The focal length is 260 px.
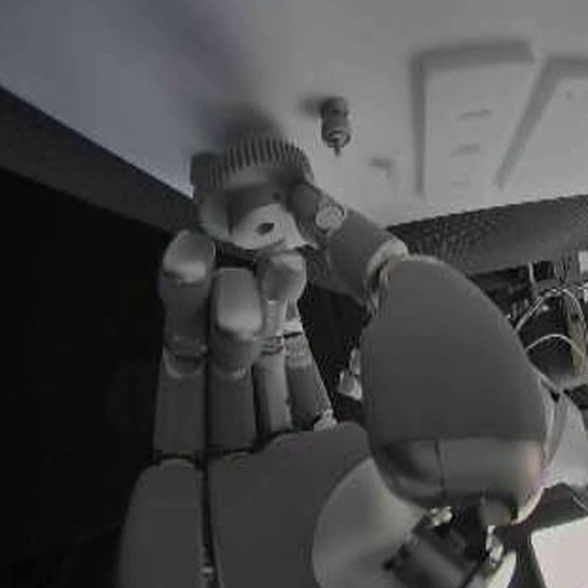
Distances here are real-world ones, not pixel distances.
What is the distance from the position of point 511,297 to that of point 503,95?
152.9 centimetres

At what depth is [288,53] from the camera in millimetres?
80

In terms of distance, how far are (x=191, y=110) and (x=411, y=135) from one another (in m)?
0.113

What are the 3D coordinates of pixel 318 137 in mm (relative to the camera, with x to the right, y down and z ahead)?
(12, -66, 124)

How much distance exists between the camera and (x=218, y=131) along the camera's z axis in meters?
0.117

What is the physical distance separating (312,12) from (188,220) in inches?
7.08

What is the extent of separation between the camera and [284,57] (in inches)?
3.20

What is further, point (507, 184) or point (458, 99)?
point (507, 184)

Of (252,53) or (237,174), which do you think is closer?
(252,53)

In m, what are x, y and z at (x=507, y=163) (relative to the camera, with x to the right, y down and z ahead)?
(0.141, -0.070, 0.121)

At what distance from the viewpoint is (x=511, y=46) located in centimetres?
5.6

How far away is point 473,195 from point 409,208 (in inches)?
2.27

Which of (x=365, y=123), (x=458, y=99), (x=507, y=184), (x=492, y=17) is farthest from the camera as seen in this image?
(x=507, y=184)

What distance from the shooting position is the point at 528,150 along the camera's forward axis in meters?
0.105

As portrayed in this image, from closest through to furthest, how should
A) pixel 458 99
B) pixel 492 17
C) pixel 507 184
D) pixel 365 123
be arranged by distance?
pixel 492 17 < pixel 458 99 < pixel 365 123 < pixel 507 184

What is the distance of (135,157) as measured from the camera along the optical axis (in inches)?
4.95

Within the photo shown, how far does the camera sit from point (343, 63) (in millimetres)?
82

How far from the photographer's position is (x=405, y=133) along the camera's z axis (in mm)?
117

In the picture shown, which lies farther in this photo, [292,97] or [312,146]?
[312,146]

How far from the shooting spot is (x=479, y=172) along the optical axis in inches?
5.43

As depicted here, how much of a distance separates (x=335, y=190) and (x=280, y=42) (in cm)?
10.7

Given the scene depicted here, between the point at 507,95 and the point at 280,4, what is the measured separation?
0.103 m

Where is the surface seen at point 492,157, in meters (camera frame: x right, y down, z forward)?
(0.124, -0.070, 0.120)
